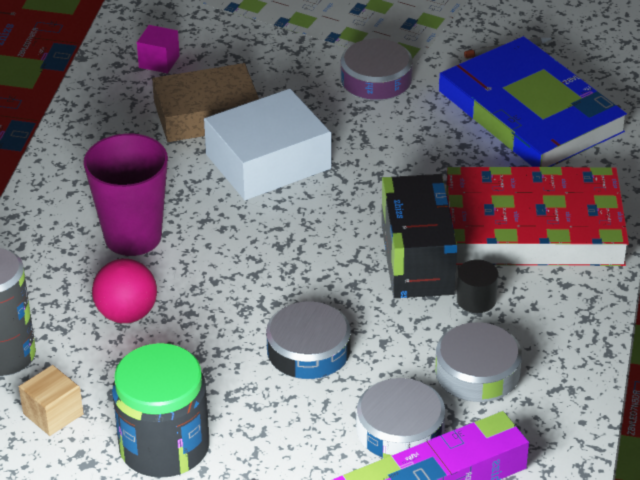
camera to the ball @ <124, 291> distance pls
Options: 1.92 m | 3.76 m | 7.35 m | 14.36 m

1.92 m

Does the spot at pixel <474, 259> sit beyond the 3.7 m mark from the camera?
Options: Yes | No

No

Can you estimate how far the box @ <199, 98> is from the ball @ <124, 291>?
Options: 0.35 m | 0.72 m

0.35 m

